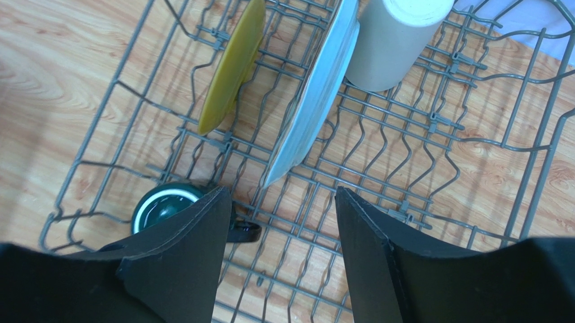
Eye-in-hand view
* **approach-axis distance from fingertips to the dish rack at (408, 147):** 16.2 cm
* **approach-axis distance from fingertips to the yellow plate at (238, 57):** 13.9 cm
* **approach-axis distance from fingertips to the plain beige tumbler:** 15.1 cm
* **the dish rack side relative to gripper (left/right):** right
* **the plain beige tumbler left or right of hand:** right
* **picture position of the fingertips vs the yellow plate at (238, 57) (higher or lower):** lower
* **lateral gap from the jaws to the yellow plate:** 3.8 cm left
